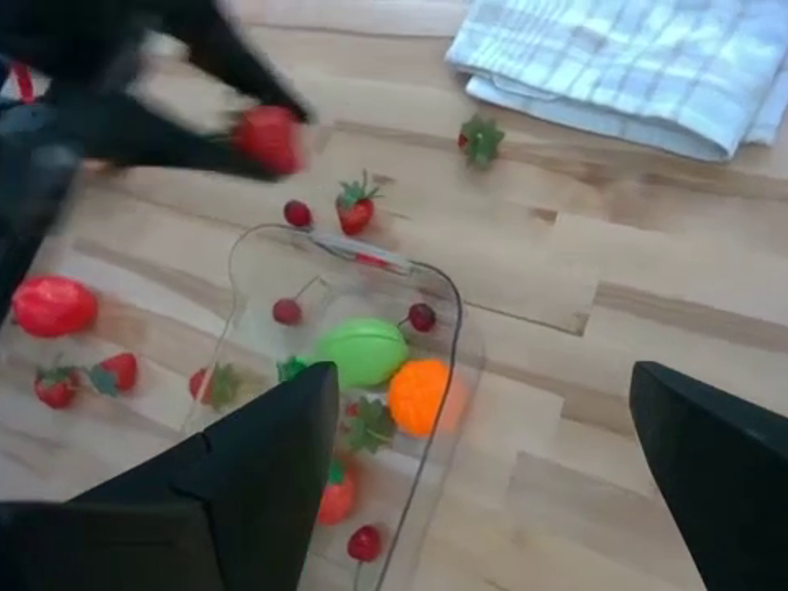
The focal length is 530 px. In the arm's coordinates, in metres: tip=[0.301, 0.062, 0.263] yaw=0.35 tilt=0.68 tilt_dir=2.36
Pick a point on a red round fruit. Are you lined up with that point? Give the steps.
Red round fruit: at (284, 309)
Where the gripper would land if lowered vertically: (595, 415)
Offset right in the image ~ -0.239 m
Offset up in the image ~ 0.085 m
Image right, in the arm's axes = (cos(yaw), sin(yaw)) = (cos(0.35), sin(0.35)) = (0.939, 0.343)
Image up, in the arm's axes = (-sin(yaw), cos(yaw)) = (-0.343, 0.939)
Move = offset right * image right + offset up * image up = -0.239 * (0.939, 0.343) + 0.085 * (-0.343, 0.939) = (-0.254, -0.002) m
Target = tip + move = (0.301, 0.062) + (-0.254, -0.002) = (0.047, 0.060) m
Length of the move = sqrt((-0.254)**2 + (-0.002)**2) = 0.254 m
Lined up (within 0.02 m)? 0.254 >= 0.02, so no
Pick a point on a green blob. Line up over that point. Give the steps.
Green blob: at (361, 345)
Where the gripper would land if lowered vertically: (595, 415)
Offset right in the image ~ -0.151 m
Offset up in the image ~ 0.047 m
Image right, in the arm's axes = (cos(yaw), sin(yaw)) = (cos(0.35), sin(0.35)) = (0.939, 0.343)
Image up, in the arm's axes = (-sin(yaw), cos(yaw)) = (-0.343, 0.939)
Move = offset right * image right + offset up * image up = -0.151 * (0.939, 0.343) + 0.047 * (-0.343, 0.939) = (-0.158, -0.008) m
Target = tip + move = (0.301, 0.062) + (-0.158, -0.008) = (0.143, 0.054) m
Length of the move = sqrt((-0.158)**2 + (-0.008)**2) = 0.158 m
Already lined up (within 0.02 m)? 0.158 >= 0.02, so no
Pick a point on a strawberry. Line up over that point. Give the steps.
Strawberry: at (355, 206)
Where the gripper would land if lowered vertically: (595, 415)
Offset right in the image ~ -0.174 m
Offset up in the image ~ 0.164 m
Image right, in the arm's axes = (cos(yaw), sin(yaw)) = (cos(0.35), sin(0.35)) = (0.939, 0.343)
Image up, in the arm's axes = (-sin(yaw), cos(yaw)) = (-0.343, 0.939)
Move = offset right * image right + offset up * image up = -0.174 * (0.939, 0.343) + 0.164 * (-0.343, 0.939) = (-0.220, 0.094) m
Target = tip + move = (0.301, 0.062) + (-0.220, 0.094) = (0.081, 0.156) m
Length of the move = sqrt((-0.220)**2 + 0.094**2) = 0.239 m
Already lined up (within 0.02 m)? 0.239 >= 0.02, so no
